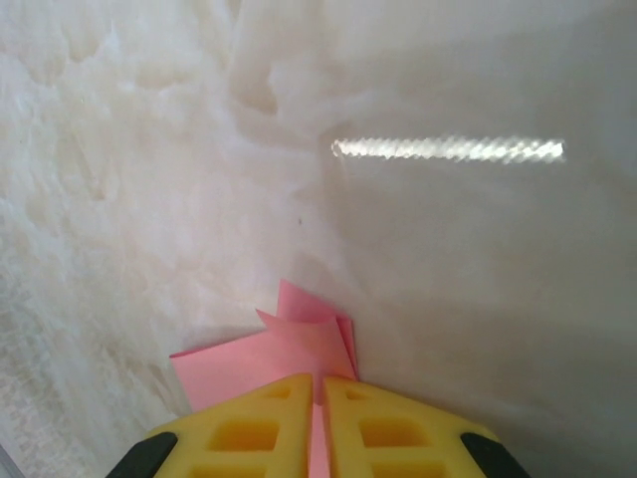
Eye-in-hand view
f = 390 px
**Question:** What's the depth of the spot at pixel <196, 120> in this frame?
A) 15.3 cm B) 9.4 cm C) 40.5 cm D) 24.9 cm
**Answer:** B)

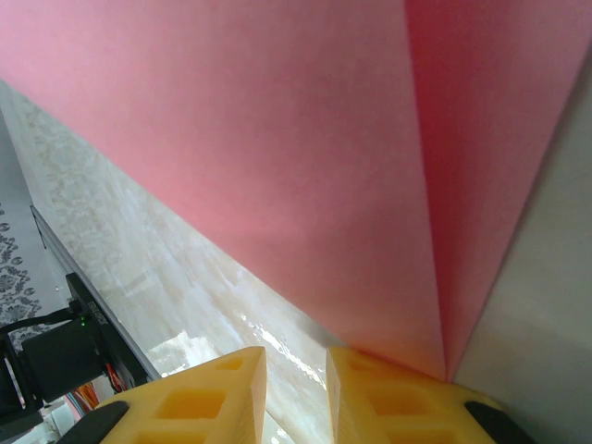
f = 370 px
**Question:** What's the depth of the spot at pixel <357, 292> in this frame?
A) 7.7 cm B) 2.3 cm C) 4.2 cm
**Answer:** A)

